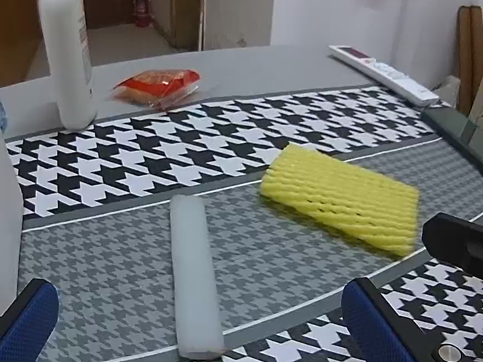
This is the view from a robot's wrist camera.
1. How much is the width of the translucent white foam tube? No need to be exact.
About 2cm
2. Out of the yellow sponge and the translucent white foam tube, which is closer in?
The translucent white foam tube
